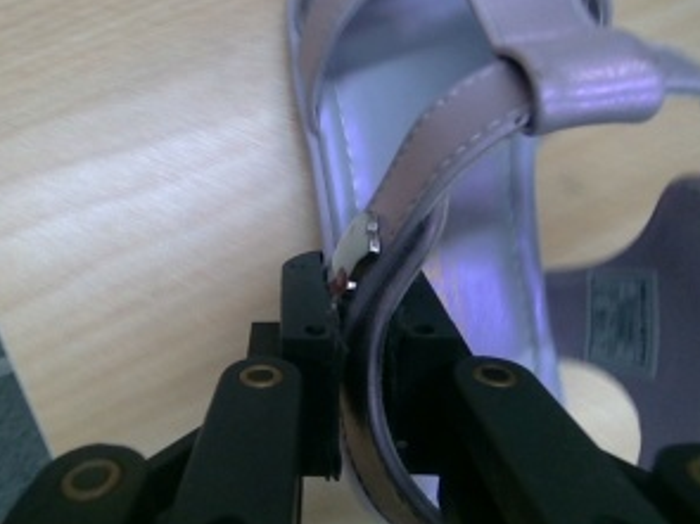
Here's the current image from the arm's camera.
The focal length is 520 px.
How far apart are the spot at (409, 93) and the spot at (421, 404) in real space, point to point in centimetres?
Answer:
Roughly 7.8 centimetres.
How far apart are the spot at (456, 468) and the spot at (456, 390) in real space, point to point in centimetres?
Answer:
Roughly 1.2 centimetres.
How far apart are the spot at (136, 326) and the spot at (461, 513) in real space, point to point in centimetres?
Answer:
Roughly 9.9 centimetres.
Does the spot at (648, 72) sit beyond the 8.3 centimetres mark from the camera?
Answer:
No.
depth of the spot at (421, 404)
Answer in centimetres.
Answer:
Roughly 8.2 centimetres.
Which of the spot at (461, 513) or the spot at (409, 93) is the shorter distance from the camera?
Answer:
The spot at (461, 513).
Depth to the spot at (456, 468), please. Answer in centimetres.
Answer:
Roughly 7.4 centimetres.
